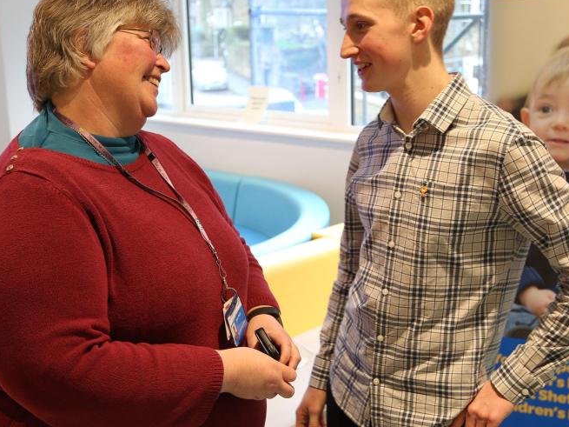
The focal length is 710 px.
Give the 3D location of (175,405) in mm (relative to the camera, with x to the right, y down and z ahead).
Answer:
(-161, 285, 1043)

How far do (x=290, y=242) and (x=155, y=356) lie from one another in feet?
6.87

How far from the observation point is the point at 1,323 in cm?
94

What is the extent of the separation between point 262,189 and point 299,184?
0.26 meters

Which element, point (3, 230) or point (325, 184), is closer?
point (3, 230)

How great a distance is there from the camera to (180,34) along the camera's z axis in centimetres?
125

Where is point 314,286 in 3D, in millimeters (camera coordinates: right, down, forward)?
(119, 295, 2860)

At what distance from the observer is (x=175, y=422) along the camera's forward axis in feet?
3.49

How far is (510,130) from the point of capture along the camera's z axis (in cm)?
122

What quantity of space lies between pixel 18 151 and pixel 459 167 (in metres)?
0.73

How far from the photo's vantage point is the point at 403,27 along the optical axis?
126 cm

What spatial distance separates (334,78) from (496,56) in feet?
6.75

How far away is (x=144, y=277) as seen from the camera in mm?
1066

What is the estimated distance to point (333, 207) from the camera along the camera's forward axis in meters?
4.31

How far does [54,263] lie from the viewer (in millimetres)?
952

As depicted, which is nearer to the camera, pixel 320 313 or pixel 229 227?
pixel 229 227

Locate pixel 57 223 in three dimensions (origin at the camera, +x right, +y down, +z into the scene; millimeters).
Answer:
(-314, 13, 971)

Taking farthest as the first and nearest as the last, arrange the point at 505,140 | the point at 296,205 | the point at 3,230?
the point at 296,205
the point at 505,140
the point at 3,230

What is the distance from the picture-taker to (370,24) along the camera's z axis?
1267mm

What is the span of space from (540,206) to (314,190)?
10.5ft

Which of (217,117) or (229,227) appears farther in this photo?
(217,117)

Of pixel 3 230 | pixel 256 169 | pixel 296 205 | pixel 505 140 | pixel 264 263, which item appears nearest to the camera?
pixel 3 230

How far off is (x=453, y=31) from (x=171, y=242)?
10.2 feet
